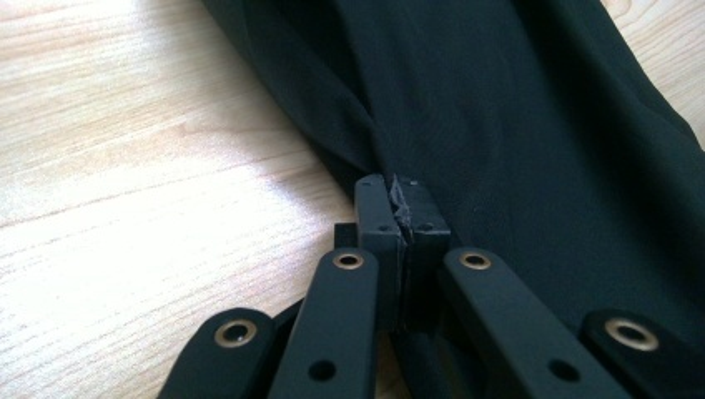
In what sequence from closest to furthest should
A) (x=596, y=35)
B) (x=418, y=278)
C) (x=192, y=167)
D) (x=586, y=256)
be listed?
(x=418, y=278) → (x=192, y=167) → (x=586, y=256) → (x=596, y=35)

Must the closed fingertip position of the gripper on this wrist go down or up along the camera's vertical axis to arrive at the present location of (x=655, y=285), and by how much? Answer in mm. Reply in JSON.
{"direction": "down", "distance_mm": 33}

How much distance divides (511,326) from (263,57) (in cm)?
9.4

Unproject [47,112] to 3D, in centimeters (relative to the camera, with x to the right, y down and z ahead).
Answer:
(-8.6, -2.5, 10.1)

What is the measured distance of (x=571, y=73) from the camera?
0.604 feet

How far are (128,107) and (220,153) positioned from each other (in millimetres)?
30

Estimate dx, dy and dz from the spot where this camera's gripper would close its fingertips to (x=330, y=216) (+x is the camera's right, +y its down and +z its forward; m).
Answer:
(-0.018, -0.001, 0.008)

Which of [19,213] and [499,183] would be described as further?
[499,183]

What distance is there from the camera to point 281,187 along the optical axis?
118 millimetres

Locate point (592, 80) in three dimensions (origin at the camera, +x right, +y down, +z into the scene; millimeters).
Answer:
(122, -59, 179)

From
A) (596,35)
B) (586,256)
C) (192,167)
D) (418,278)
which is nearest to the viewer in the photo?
(418,278)

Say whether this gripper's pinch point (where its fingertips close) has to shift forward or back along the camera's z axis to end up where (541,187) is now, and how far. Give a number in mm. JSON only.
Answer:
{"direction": "forward", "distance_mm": 48}

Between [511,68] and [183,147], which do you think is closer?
[183,147]

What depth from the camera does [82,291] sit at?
9.1 cm

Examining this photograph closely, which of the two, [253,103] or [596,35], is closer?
[253,103]

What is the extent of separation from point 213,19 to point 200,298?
97 millimetres

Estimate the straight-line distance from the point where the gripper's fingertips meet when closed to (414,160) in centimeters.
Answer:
2.8

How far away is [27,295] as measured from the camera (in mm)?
87

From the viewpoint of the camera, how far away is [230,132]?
118mm

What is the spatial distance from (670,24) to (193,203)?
1.108ft

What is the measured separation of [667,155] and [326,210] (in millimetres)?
166

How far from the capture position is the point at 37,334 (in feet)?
0.28

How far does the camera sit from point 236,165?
115 millimetres

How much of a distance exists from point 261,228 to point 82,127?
0.194ft

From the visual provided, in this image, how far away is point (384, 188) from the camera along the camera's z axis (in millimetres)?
99

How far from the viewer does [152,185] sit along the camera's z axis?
105 millimetres

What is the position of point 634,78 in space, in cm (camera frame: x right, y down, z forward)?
(16.5, -7.0, 20.8)
